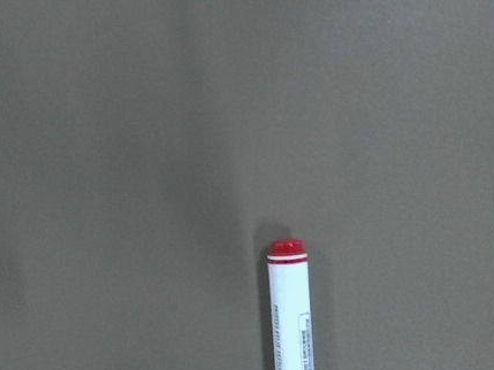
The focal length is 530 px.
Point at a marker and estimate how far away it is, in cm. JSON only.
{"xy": [286, 255], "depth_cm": 20.9}
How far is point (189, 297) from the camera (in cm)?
20.7
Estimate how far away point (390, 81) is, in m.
0.212
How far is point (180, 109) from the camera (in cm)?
20.5
